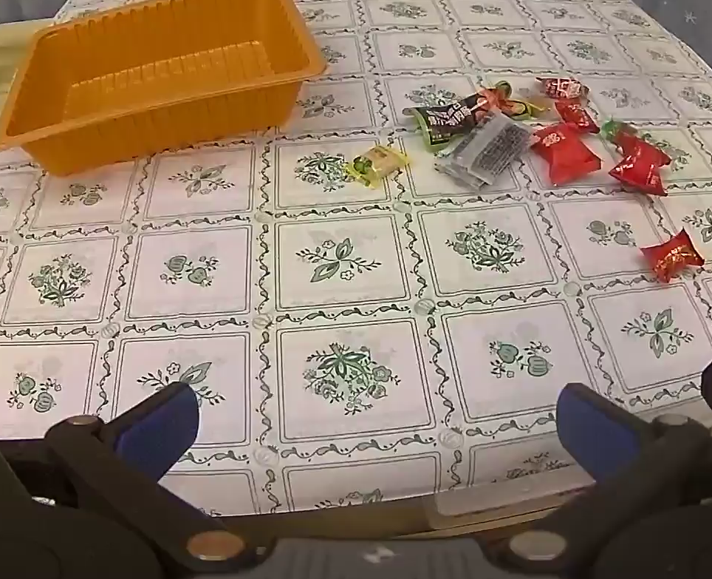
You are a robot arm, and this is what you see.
**Question:** Please give distance of the point at x=473, y=334 from the point at x=638, y=371. Use cm.
**Answer:** I'd say 10.9 centimeters.

**Question:** What's the camera depth reading for the point at x=687, y=210? Use cm.
**Answer:** Approximately 39.1 centimeters.

**Question:** Of the point at x=638, y=371 and the point at x=267, y=52, which one is farther from the camera?
**Answer:** The point at x=267, y=52 is more distant.

**Question:** Along the viewing direction, how far away is the point at x=369, y=451? Use cm.
**Answer:** Its depth is about 29.0 centimeters.

**Question:** How far off is the point at x=472, y=484 from the point at x=687, y=210? Use cm.
**Answer:** Approximately 29.1 centimeters.

**Question:** Which one is more in the foreground, the point at x=472, y=484 or the point at x=512, y=330?
**Answer:** Looks like the point at x=472, y=484.

**Question:** Check: the point at x=473, y=334 nearer than 26 centimeters to camera?
**Answer:** no

